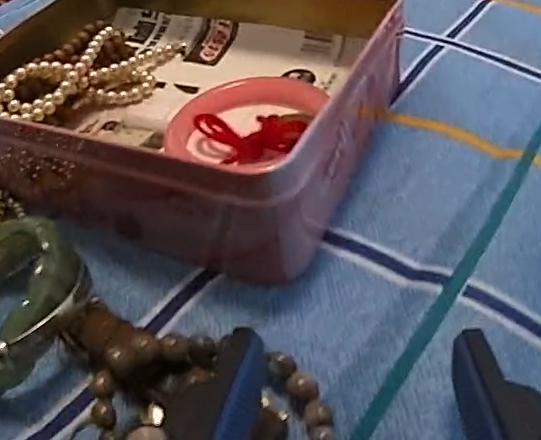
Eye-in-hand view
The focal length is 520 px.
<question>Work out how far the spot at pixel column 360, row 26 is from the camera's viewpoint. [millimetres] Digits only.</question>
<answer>249</answer>
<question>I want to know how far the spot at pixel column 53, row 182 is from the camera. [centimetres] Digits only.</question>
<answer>18.8</answer>
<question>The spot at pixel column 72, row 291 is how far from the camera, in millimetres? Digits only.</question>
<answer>149</answer>
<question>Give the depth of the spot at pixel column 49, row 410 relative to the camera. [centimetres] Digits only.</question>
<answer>14.5</answer>
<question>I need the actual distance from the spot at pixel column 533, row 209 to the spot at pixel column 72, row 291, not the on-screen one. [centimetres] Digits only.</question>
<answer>16.2</answer>
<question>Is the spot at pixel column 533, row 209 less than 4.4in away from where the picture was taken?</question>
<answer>No.</answer>
